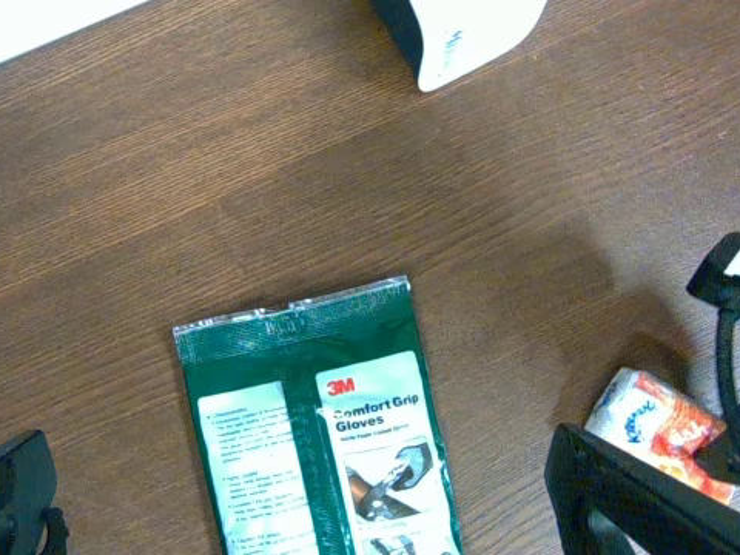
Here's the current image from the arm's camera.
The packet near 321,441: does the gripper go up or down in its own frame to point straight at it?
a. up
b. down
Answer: b
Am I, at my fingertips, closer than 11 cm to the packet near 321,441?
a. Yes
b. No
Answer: b
